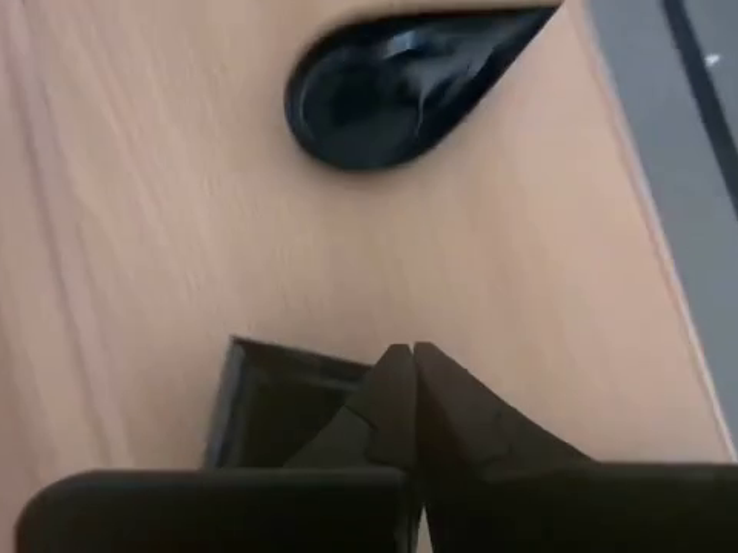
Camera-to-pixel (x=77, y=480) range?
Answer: 3.5 centimetres
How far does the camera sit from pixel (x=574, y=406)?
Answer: 17.4 centimetres
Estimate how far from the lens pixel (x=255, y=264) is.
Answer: 16.4 centimetres
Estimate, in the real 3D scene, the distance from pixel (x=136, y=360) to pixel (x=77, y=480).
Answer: 13.2 centimetres
